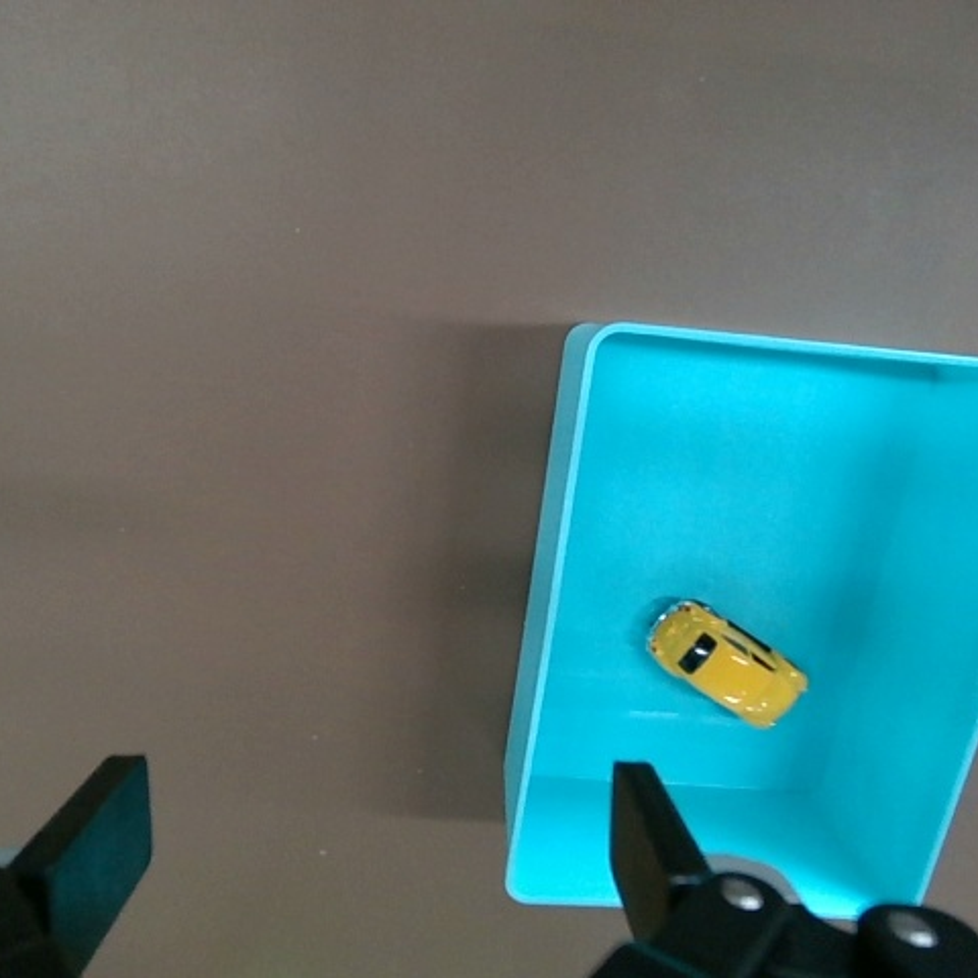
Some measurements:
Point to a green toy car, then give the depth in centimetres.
not found
